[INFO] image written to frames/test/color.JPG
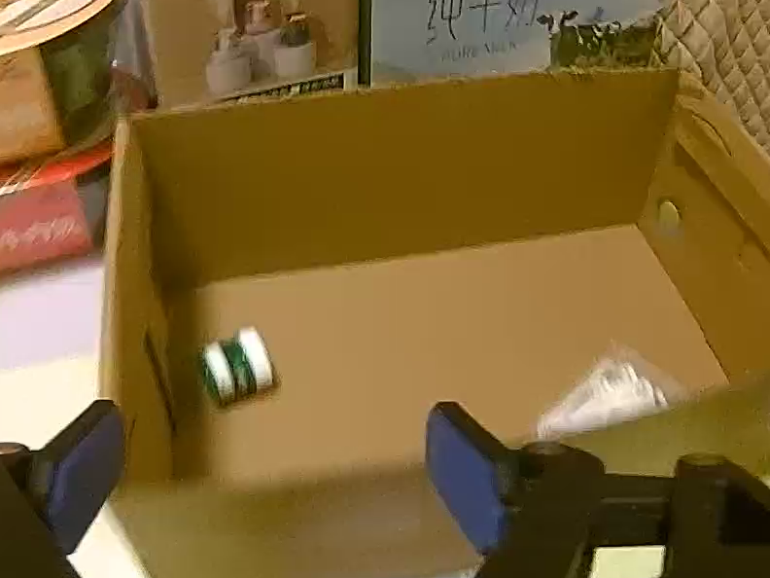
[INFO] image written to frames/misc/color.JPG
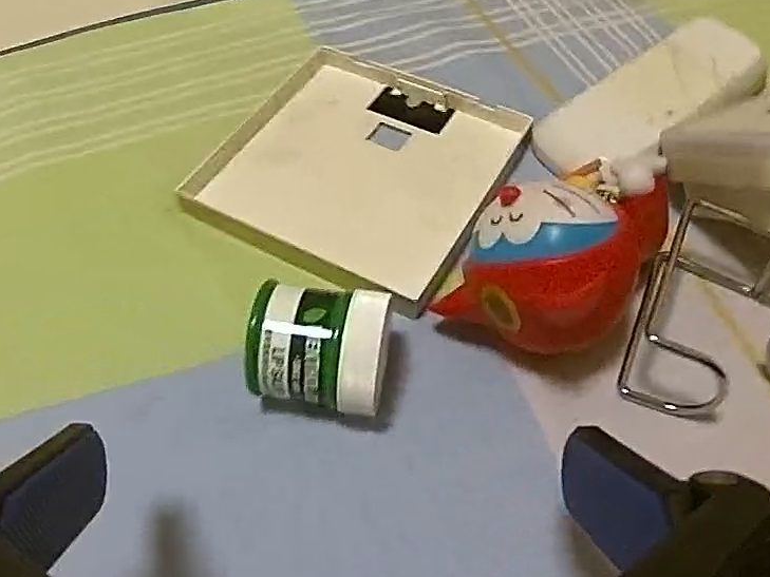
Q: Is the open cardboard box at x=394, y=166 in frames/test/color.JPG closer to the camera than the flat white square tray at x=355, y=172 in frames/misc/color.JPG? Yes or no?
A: no
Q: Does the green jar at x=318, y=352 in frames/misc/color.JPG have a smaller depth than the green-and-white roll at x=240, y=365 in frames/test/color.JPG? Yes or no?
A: yes
